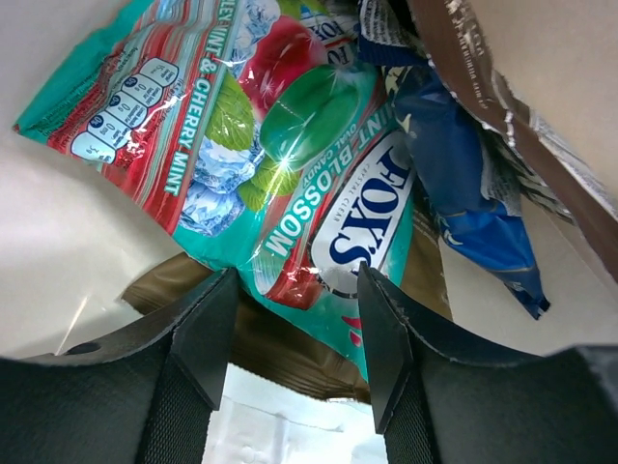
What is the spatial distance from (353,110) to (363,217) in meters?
0.05

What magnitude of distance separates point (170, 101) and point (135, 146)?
0.02 metres

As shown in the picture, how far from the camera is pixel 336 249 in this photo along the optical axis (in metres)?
0.17

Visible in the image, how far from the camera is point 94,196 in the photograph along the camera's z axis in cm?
14.9

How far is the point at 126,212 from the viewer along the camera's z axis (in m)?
0.16

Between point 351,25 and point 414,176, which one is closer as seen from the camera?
point 351,25

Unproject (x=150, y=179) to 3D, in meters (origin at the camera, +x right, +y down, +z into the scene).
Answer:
(-0.060, -0.020, 0.136)

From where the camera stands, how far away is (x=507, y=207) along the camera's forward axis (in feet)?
0.61

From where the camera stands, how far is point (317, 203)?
0.557ft

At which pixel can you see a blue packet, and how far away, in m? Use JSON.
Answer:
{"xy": [463, 184], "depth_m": 0.163}

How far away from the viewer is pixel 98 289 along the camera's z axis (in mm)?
151

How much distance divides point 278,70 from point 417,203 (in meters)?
0.11

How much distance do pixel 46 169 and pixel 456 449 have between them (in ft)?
0.52

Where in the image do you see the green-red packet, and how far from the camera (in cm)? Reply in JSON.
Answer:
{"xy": [290, 145], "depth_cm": 15.4}

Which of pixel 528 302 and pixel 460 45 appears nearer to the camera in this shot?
pixel 460 45

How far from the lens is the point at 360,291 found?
151 mm

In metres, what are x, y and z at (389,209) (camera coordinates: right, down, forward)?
(0.038, -0.013, 0.194)

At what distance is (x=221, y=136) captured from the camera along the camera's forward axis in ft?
0.46

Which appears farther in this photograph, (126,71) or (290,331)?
(290,331)
